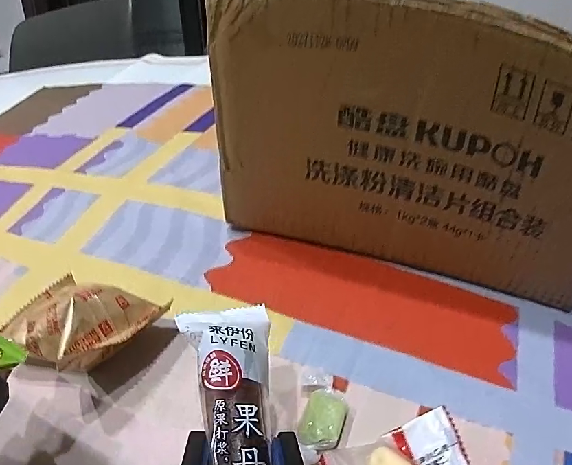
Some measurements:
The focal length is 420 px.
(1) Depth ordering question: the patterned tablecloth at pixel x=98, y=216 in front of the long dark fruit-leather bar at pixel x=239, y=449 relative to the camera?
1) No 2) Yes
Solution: 1)
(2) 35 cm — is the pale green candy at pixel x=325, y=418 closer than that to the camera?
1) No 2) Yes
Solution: 2)
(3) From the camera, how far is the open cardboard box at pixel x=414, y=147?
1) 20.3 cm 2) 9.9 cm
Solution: 1)
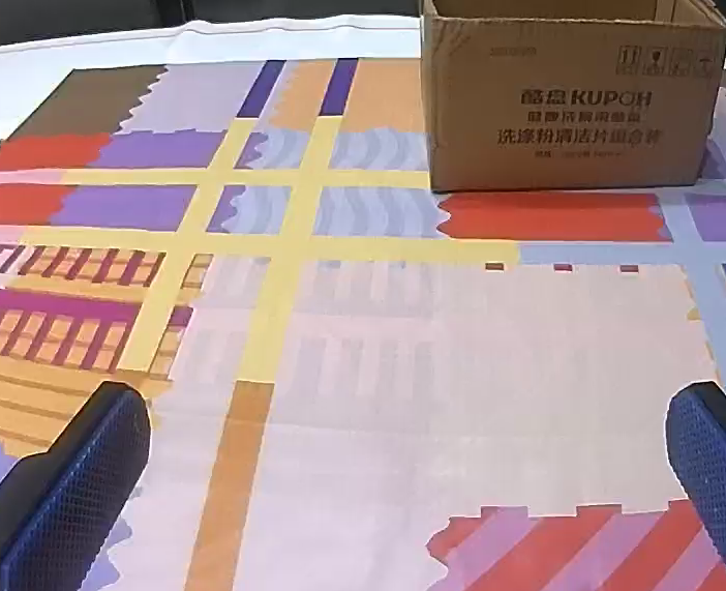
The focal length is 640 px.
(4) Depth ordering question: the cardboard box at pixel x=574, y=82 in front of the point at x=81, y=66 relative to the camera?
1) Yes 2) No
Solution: 1)
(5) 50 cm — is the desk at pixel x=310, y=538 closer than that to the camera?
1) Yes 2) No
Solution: 1)
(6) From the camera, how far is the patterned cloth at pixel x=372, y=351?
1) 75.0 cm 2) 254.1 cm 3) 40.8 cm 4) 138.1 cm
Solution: 3)
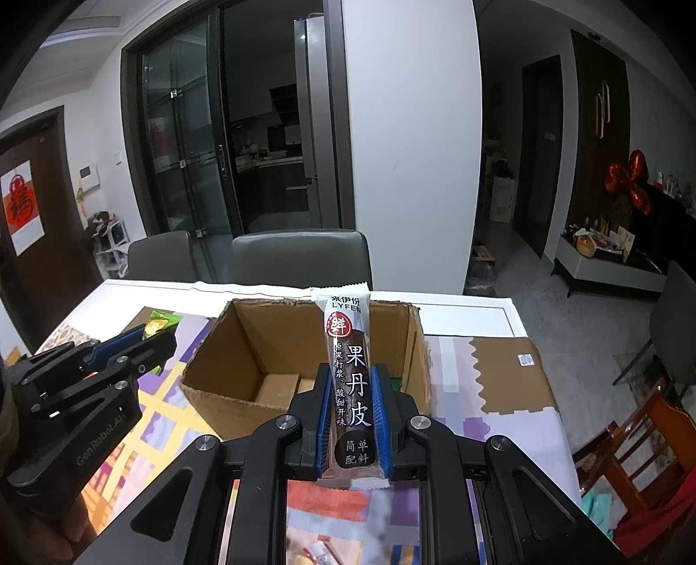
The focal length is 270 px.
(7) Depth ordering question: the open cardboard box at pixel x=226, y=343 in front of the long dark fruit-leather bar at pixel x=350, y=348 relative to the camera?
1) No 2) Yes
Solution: 1)
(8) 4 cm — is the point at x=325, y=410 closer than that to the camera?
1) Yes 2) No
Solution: 2)
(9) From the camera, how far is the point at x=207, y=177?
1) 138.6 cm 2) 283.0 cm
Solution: 1)
